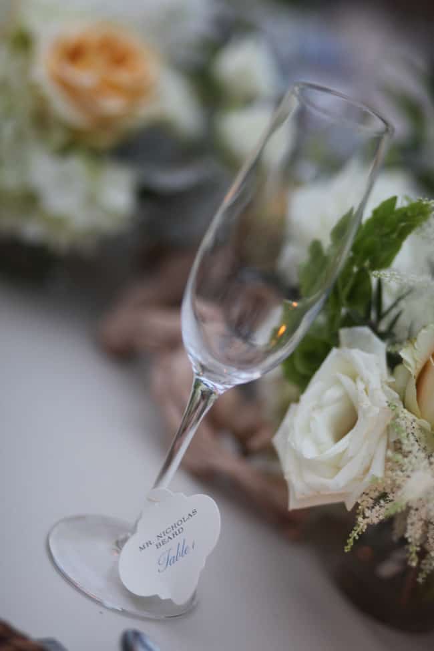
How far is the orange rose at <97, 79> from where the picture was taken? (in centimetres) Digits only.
60.5
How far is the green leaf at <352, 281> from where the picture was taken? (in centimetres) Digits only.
42.9
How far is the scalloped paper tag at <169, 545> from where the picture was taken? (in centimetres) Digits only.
39.6
